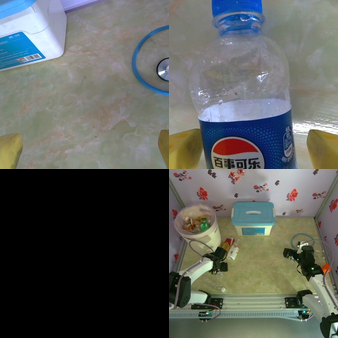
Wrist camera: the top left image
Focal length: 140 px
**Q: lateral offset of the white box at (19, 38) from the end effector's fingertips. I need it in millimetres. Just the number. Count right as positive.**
-160

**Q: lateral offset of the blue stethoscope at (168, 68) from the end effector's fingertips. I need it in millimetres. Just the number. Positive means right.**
152

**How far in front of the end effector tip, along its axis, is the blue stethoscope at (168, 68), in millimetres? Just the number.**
179

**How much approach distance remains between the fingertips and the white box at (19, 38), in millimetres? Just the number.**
265

